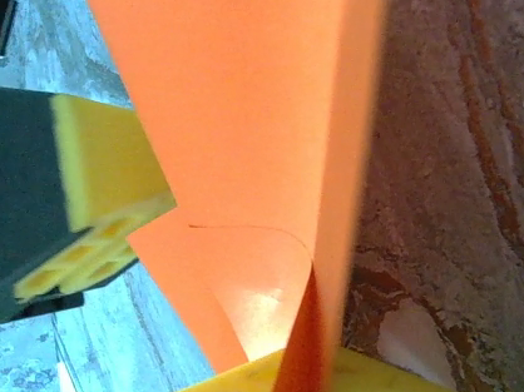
whats the distance to the orange sheet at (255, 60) from the gripper fingers
[A] 2 cm
[B] 15 cm
[C] 7 cm
[D] 3 cm
C
